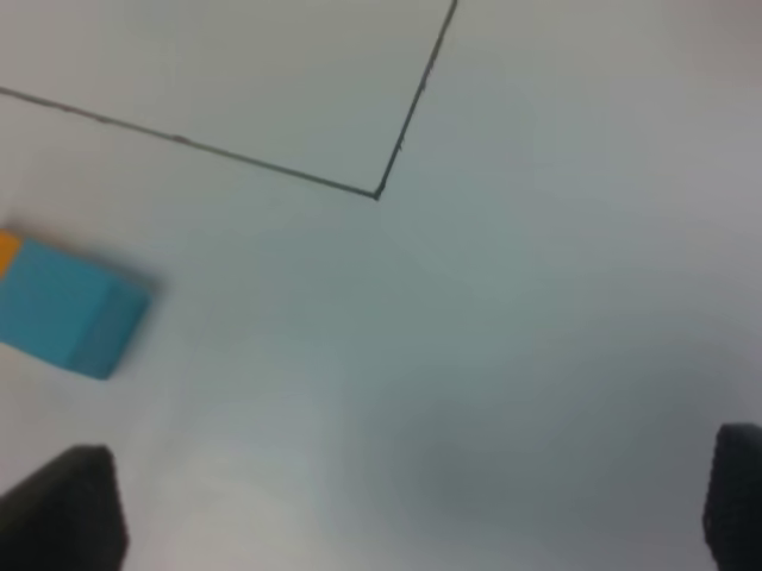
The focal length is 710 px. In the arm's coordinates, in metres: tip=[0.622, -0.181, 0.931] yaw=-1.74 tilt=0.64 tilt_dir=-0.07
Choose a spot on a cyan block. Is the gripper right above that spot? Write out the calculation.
Cyan block: pixel (66, 307)
Spot straight below the gripper: (424, 472)
Offset right in the picture ≈ -0.128 m
Offset up in the picture ≈ 0.060 m
Picture right, in the arm's axes = (cos(yaw), sin(yaw)) = (cos(-1.74), sin(-1.74)) = (-0.168, -0.986)
Picture up, in the arm's axes = (-sin(yaw), cos(yaw)) = (0.986, -0.168)
Move = offset right × picture right + offset up × picture up = -0.128 × (-0.168, -0.986) + 0.060 × (0.986, -0.168) = (0.081, 0.116) m
New position = tip + move = (0.622, -0.181) + (0.081, 0.116) = (0.703, -0.065) m
Distance to move = √(0.081² + 0.116²) = 0.141 m
Lined up (within 0.02 m)? 0.141 ≥ 0.02, so no
